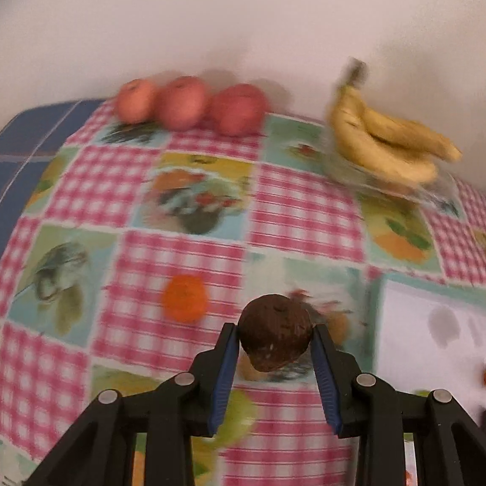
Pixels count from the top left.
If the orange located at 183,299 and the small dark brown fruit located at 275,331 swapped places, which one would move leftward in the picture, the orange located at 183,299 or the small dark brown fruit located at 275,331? The small dark brown fruit
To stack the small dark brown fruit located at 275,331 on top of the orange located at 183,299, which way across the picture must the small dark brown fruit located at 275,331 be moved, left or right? Left
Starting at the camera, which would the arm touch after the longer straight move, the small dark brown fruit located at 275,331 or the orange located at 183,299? The orange
